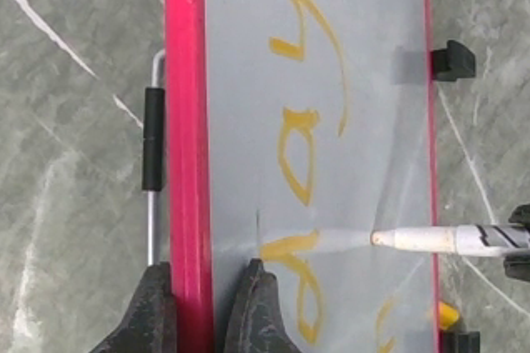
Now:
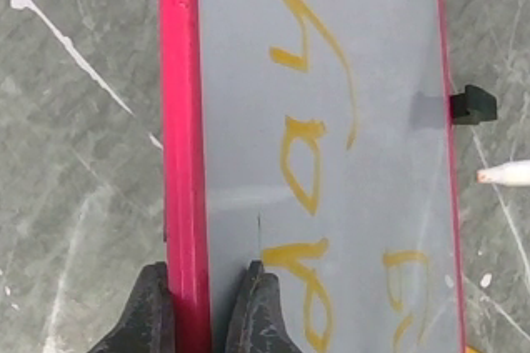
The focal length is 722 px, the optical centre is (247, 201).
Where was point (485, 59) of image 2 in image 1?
[449, 13]
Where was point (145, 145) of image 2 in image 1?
[110, 108]
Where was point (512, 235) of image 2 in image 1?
[477, 188]
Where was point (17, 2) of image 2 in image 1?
out of view
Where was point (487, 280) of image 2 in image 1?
hidden
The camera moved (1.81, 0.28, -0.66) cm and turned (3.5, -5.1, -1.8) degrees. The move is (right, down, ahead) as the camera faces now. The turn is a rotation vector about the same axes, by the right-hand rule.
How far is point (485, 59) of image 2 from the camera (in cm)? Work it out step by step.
Match in image 1: (449, 13)
Lens distortion: small
Corrected for the turn = (449, 13) rotated by (-3.5, 5.1, 1.8) degrees = (522, 62)
Disparity in x = 522 - 485 = 37 px
Pixels from centre = 522 - 247 = 275 px
Depth = (focal length · move right - pixels from centre · move ahead) / disparity = (722 · 1.81 - 275 · (-0.66)) / 37 = (1306.82 - (-181.5)) / 37 = 1488.32 / 37 = 40.2 cm
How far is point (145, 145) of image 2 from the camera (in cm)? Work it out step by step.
Match in image 1: (110, 108)
Lens distortion: small
Corrected for the turn = (110, 108) rotated by (-3.5, 5.1, 1.8) degrees = (179, 150)
Disparity in x = 179 - 145 = 34 px
Pixels from centre = 179 - 247 = -68 px
Depth = (focal length · move right - pixels from centre · move ahead) / disparity = (722 · 1.81 - (-68) · (-0.66)) / 34 = (1306.82 - 44.88) / 34 = 1261.94 / 34 = 37.1 cm
